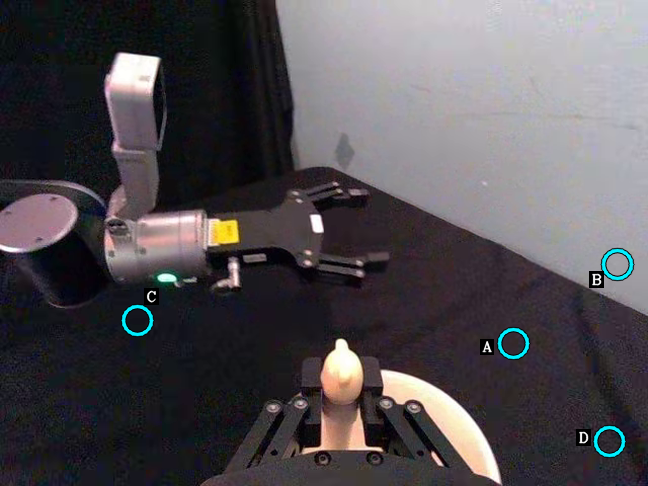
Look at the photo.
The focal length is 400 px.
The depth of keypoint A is 375 mm.
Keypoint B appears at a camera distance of 409 mm.
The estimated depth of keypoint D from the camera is 286 mm.
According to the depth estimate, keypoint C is 455 mm from the camera.
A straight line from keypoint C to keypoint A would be 402 mm long.
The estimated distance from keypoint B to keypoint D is 199 mm.
